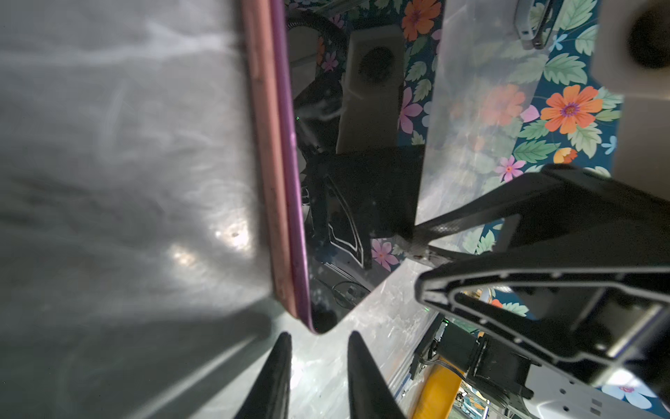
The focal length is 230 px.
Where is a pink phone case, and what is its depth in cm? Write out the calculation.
Pixel: (266, 145)
Edge pixels: (260, 168), (297, 164)
Span in pixels = √((297 − 260)² + (168 − 164)²) = 37 px
Real span ≈ 1.1 cm
Distance from the camera = focal length × real span ÷ span in pixels = 230 × 1.1 ÷ 37 = 6.8 cm
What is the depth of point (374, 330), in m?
0.194
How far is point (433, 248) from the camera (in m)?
0.134
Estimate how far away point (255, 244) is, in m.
0.075
